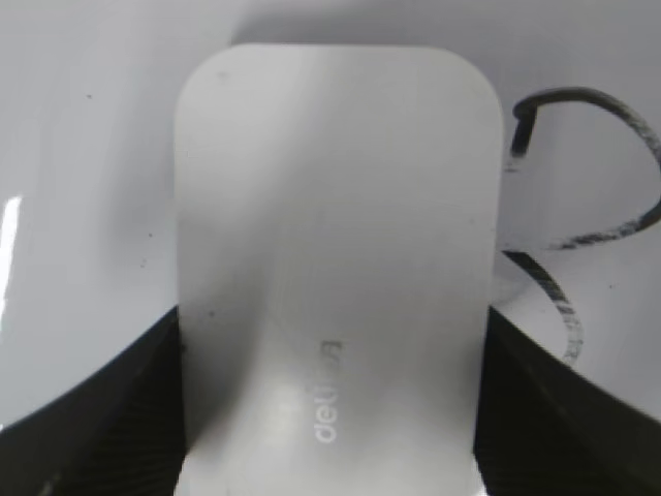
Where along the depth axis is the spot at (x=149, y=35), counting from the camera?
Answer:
Close to 12.5 cm.
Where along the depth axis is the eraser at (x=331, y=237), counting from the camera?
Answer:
Close to 9.6 cm.
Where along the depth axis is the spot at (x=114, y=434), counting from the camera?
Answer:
Close to 7.4 cm.
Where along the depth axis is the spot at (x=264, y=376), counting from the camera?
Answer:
Close to 10.1 cm.
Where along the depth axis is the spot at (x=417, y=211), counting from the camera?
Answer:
Close to 9.5 cm.
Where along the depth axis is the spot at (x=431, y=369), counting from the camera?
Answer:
Close to 9.9 cm.
